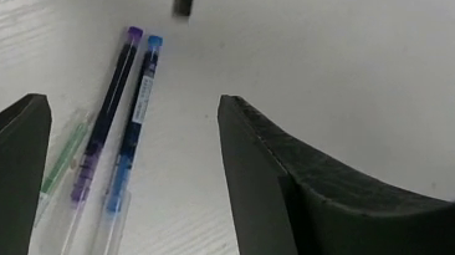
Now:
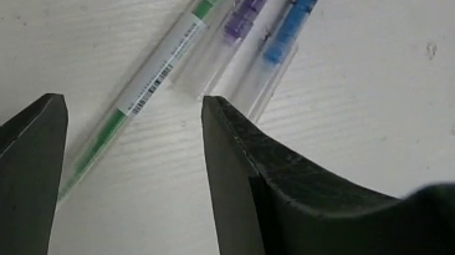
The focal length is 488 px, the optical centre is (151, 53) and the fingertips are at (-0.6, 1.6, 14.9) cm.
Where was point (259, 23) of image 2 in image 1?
[96, 185]
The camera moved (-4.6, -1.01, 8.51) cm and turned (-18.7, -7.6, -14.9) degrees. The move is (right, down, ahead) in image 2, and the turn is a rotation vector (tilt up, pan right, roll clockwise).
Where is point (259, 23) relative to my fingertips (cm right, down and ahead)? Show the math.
Same point in image 1: (96, 185)
Lens distortion: small
Without the rotation = (96, 185) rotated by (18.7, 7.6, 14.9) degrees = (151, 14)
Parallax in x = 151 - 259 = -108 px
Pixels from centre = 151 - 151 = 0 px
Depth = (focal length * move right - pixels from centre * move ahead) / parallax = (488 * (-4.6) - 0 * 8.51) / (-108) = (-2244.8 - 0) / (-108) = -2244.8 / (-108) = 20.8 cm
Right of the camera = (x - centre x) * depth / focal length = (259 - 151) * 20.8 / 488 = 4.6 cm
Down from the camera = (y - centre y) * depth / focal length = (23 - 53) * 20.8 / 488 = -1.3 cm
Offset = (right, down, depth) - fingertips = (4.6, -1.3, 20.8) - (-0.6, 1.6, 14.9) = (5.2, -2.9, 5.9) cm
Between the fingers? no
